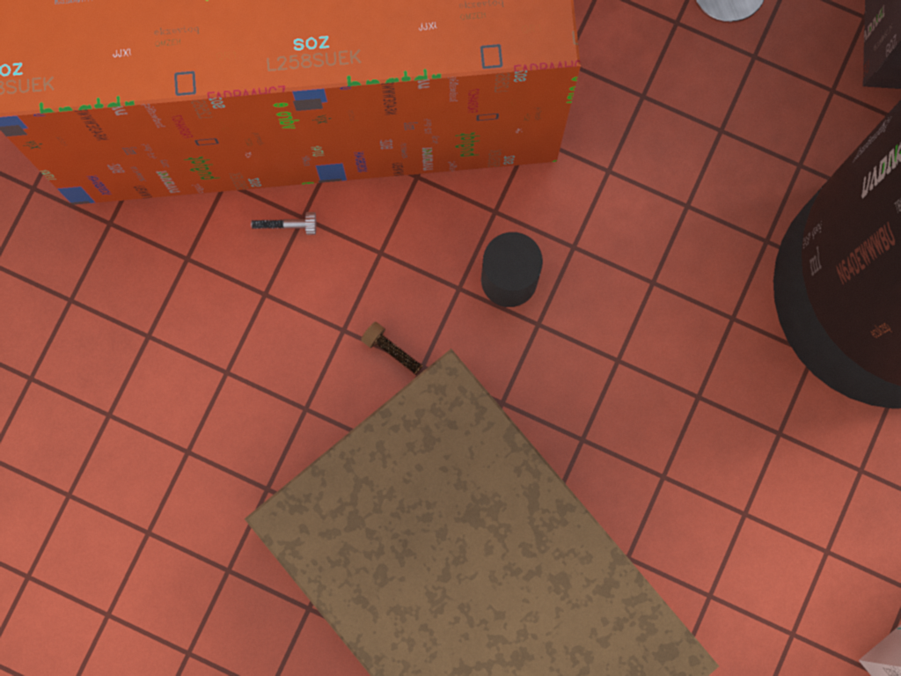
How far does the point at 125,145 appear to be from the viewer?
0.432 m

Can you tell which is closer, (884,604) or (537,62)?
(537,62)

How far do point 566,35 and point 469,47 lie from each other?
0.025 metres

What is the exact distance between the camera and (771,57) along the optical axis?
49.6 cm

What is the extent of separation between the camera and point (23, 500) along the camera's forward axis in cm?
47.2

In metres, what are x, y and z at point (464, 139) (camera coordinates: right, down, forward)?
(0.004, -0.059, 0.456)

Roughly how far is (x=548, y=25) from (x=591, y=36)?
0.099m

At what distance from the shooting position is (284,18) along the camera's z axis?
402 mm

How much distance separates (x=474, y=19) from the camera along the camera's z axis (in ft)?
1.318

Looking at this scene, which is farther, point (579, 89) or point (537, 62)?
point (579, 89)

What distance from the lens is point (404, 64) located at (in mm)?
400

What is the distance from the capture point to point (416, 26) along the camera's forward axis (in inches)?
15.80

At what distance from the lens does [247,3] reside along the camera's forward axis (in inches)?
15.84

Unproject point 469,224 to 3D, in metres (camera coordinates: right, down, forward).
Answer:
(0.006, -0.036, 0.487)

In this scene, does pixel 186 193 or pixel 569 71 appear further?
pixel 186 193

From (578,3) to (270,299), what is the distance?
0.138 meters

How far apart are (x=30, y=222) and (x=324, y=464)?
13.0 cm
